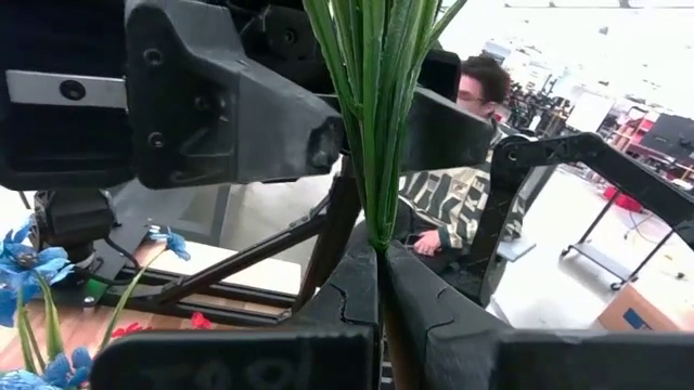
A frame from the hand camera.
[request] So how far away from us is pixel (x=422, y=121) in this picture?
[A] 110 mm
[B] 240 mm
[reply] A
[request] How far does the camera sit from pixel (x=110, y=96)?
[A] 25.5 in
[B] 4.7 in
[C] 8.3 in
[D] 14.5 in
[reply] B
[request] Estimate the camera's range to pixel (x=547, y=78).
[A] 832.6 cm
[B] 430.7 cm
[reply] B
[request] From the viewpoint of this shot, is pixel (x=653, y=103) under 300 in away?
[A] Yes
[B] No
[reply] A
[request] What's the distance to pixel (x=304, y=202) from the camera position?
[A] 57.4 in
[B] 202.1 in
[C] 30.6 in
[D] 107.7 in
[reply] D
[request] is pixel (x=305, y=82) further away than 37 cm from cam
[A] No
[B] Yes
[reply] A
